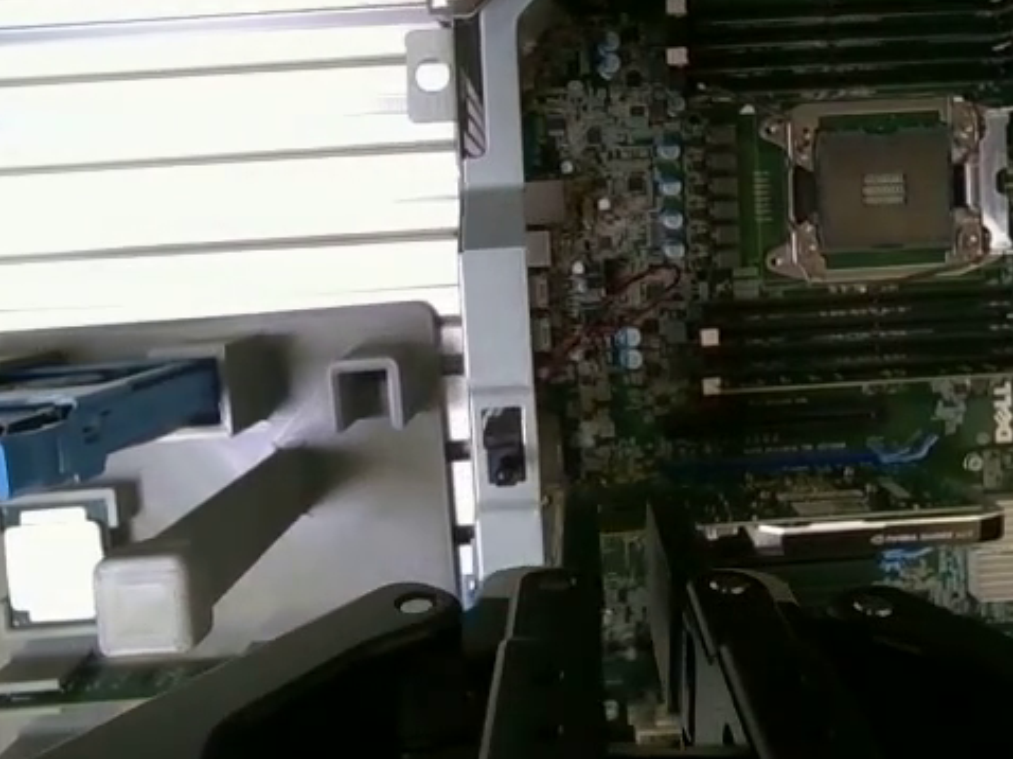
> In this image, is the chip @ 886,193 narrower than 10 cm?
(A) Yes
(B) No
A
> distance camera the chip @ 886,193
(A) 50.9 cm
(B) 35.5 cm
(C) 73.0 cm
(D) 104.6 cm
B
> Find the depth of the green motherboard @ 872,232.
(A) 35.6 cm
(B) 19.3 cm
A
